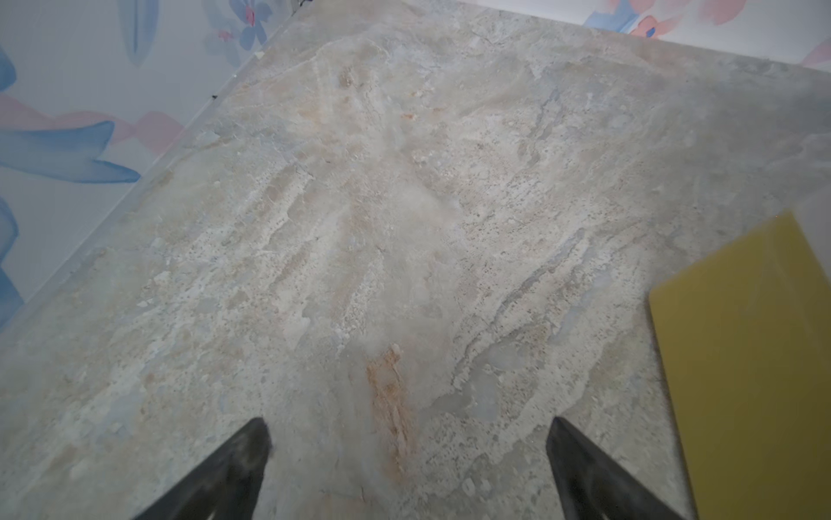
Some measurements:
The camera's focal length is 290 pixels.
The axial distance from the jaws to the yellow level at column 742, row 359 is 0.028m.
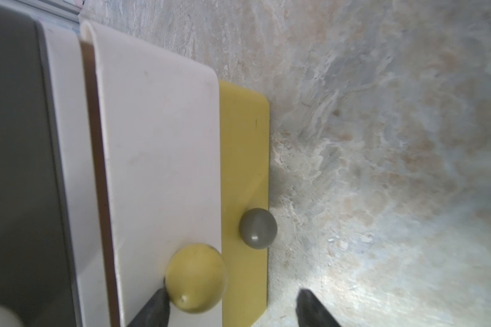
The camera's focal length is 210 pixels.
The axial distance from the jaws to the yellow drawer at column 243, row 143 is 0.080m.
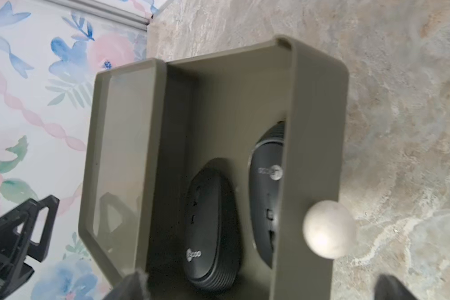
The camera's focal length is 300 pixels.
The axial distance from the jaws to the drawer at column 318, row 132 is 0.094m.
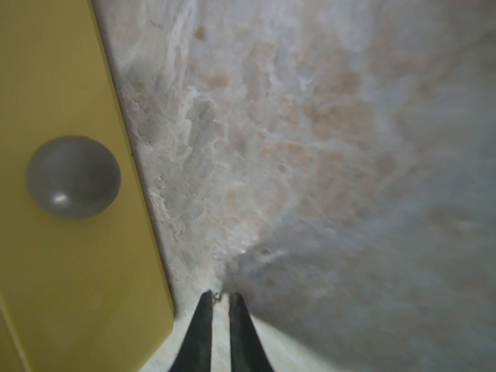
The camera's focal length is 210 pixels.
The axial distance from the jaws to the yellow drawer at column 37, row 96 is 0.025m.
